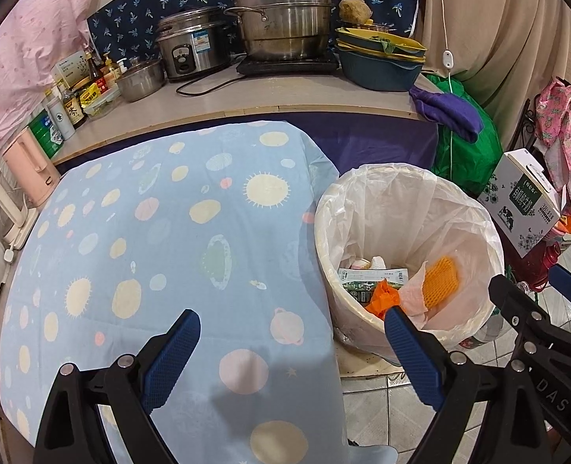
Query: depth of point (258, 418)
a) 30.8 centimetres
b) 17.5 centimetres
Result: b) 17.5 centimetres
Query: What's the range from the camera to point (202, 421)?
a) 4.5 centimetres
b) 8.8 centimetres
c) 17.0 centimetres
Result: c) 17.0 centimetres
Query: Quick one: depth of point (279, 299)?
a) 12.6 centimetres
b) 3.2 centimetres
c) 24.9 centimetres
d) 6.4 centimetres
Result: c) 24.9 centimetres
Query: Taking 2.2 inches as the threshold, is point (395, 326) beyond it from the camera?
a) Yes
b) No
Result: a) Yes
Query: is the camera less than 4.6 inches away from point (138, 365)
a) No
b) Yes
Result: b) Yes
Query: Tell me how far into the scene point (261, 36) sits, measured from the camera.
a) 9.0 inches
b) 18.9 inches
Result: b) 18.9 inches
